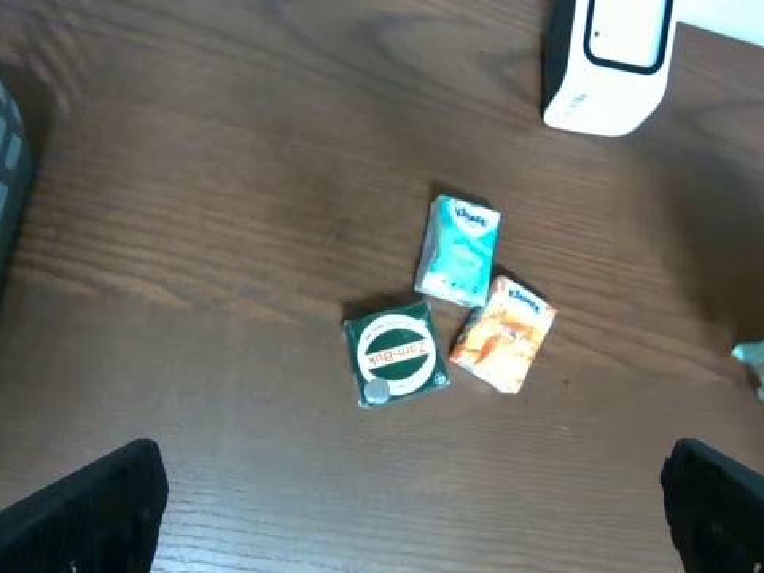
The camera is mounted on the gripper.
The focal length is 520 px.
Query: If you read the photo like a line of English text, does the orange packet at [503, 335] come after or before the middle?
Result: after
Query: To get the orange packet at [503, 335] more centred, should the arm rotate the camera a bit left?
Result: no
